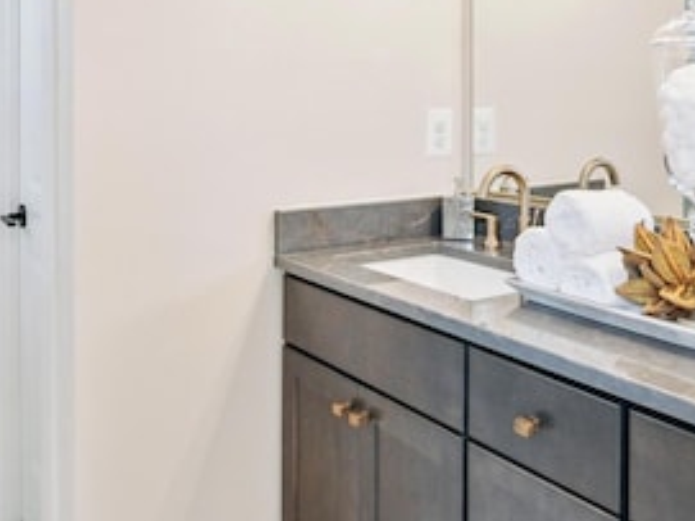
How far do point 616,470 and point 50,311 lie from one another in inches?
44.8

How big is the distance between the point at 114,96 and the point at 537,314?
0.91 metres

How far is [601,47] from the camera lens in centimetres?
187

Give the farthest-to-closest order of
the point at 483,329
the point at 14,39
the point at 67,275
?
the point at 14,39 > the point at 67,275 > the point at 483,329

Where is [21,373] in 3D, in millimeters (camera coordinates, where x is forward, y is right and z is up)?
(2508, -997, -339)

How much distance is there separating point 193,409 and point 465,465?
67cm

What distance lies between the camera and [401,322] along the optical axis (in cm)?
145

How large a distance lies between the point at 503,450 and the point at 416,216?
0.87 meters

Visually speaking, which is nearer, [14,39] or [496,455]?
[496,455]

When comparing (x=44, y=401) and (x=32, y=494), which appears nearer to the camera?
(x=44, y=401)

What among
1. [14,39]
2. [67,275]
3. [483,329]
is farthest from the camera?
[14,39]

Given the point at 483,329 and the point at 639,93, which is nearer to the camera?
the point at 483,329

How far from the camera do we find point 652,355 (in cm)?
114

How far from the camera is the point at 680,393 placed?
3.24ft

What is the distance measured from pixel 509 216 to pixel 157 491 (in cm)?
102

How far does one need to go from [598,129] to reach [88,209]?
3.79 feet

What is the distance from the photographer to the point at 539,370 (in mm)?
1184

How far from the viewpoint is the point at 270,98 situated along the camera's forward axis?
5.81 ft

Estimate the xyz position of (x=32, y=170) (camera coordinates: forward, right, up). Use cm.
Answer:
(225, -89, 26)

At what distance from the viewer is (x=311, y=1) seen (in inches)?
70.7

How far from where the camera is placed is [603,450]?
1090mm

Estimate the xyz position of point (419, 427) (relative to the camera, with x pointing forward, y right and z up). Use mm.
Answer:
(1436, 125, -287)

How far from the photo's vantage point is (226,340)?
1.79 meters
